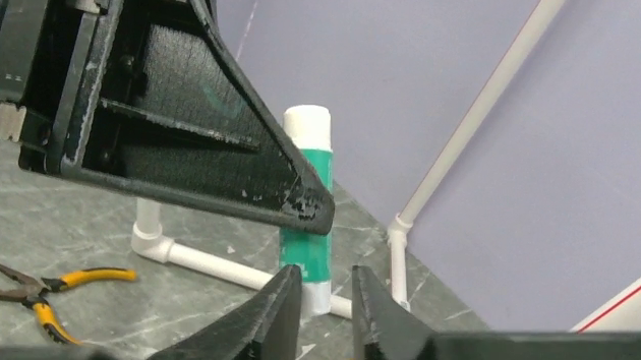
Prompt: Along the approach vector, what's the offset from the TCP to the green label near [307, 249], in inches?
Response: 0.4 in

